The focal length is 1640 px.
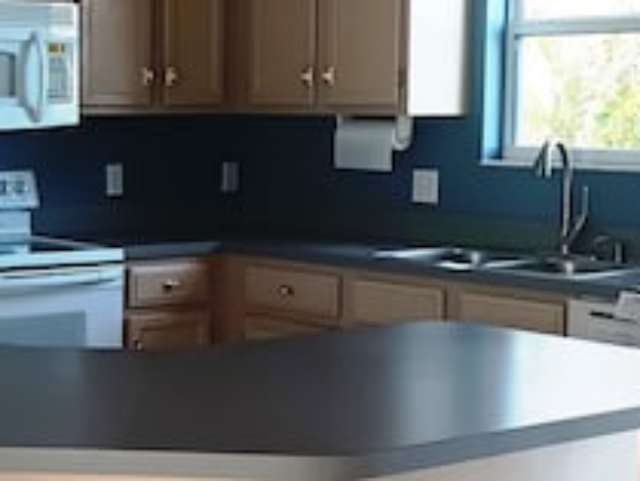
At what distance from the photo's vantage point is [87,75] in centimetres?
524

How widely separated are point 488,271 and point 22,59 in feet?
5.16

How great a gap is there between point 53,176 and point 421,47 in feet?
4.51

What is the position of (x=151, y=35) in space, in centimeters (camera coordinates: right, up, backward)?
(-56, 68, -540)

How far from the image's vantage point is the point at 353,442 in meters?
2.02

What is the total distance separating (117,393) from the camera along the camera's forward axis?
2.34 meters

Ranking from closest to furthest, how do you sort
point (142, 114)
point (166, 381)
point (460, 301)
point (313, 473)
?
point (313, 473), point (166, 381), point (460, 301), point (142, 114)

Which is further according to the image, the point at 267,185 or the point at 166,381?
the point at 267,185

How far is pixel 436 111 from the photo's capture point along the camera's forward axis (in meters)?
5.11

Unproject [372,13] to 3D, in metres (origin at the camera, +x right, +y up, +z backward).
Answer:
(0.16, 0.70, -5.07)

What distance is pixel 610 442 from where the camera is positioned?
8.49ft

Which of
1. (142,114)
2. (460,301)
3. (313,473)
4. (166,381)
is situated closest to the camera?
(313,473)

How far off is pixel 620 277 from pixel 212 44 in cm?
184

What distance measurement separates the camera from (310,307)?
496cm

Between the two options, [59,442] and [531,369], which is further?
[531,369]

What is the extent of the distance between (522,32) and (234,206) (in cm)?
143

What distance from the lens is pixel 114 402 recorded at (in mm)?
2267

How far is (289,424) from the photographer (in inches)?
84.1

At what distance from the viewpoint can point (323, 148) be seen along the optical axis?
5789 mm

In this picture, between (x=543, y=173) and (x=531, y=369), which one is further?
(x=543, y=173)

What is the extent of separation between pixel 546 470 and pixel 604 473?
14 centimetres

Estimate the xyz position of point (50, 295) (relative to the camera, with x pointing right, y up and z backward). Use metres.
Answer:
(-0.79, -0.16, -4.76)

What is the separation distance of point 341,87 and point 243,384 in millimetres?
2848
